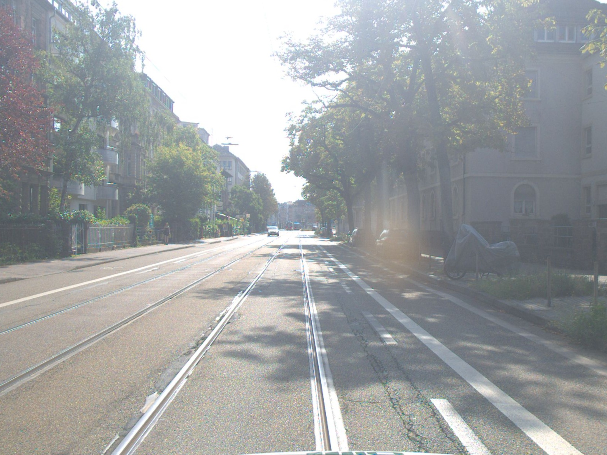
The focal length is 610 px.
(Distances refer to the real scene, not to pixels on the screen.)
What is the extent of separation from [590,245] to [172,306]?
569 inches

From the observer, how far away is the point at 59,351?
25.1 feet

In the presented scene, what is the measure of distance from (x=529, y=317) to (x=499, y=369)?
4572 mm

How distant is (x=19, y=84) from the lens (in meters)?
20.0

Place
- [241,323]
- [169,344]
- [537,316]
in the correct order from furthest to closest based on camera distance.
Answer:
[537,316] → [241,323] → [169,344]

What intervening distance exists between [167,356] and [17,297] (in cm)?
777

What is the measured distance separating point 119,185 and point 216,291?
4554cm

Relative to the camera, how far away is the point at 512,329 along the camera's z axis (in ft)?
31.1

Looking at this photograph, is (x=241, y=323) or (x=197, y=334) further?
(x=241, y=323)

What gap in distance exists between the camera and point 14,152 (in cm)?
1819

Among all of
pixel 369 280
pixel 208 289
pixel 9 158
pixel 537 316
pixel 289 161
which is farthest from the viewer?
pixel 289 161

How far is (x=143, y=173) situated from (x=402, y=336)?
6142cm

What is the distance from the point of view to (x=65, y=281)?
57.0ft

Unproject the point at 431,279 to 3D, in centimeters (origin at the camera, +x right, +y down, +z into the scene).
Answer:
(395, 154, 1889)

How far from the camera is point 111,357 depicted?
719 cm

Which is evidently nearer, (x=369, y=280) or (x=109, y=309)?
(x=109, y=309)

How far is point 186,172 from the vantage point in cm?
5905

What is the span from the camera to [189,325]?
9.51m

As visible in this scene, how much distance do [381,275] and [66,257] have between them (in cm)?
1575

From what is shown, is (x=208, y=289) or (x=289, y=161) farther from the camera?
(x=289, y=161)

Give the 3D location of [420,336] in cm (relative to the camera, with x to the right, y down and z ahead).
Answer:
(166, 147, 862)

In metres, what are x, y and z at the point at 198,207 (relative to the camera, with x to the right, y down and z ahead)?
(-10.26, -1.83, 60.23)

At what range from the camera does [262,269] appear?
22.0m
